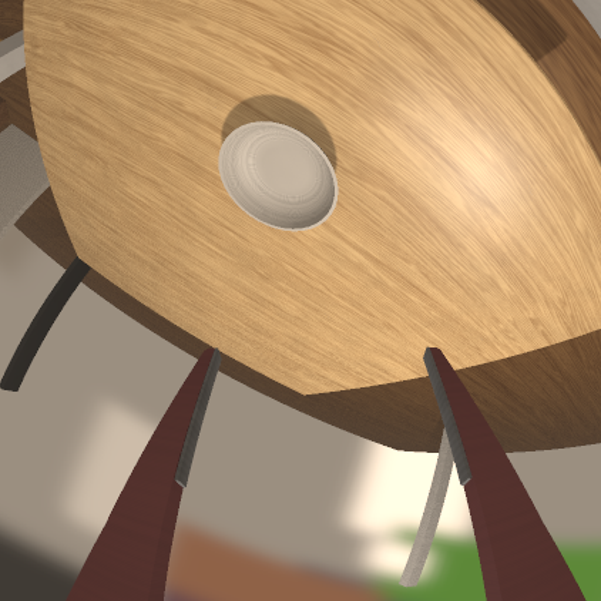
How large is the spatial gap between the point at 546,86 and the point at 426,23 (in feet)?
0.291

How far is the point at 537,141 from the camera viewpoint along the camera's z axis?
13.8 cm

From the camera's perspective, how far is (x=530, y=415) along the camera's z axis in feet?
6.222

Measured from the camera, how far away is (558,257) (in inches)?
7.83

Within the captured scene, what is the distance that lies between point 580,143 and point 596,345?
1634 mm

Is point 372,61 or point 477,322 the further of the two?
point 477,322

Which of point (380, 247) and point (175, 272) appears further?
point (175, 272)

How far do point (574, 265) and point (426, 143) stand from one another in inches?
7.61

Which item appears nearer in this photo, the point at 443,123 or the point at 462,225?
the point at 443,123

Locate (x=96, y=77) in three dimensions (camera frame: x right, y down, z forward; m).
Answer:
(-0.247, -0.257, 0.213)

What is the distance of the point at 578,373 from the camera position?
1195mm

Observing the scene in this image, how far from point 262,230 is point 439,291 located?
0.725 feet

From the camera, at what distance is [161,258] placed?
51.2 centimetres

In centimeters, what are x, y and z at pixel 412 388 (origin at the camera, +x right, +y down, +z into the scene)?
(90.8, 72.3, 220.5)

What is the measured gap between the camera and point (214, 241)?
401 mm

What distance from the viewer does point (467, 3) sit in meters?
0.088

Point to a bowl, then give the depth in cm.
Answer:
[278, 175], 26.3 cm

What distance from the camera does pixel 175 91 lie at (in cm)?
21.6
